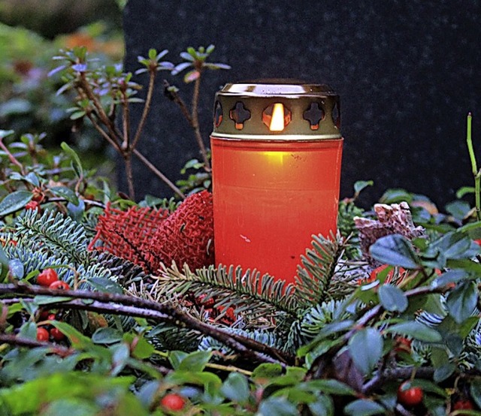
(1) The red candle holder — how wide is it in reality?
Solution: 69 millimetres.
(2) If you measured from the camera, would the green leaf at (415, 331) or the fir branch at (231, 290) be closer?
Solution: The green leaf.
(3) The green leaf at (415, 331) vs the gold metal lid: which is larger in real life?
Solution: The gold metal lid.
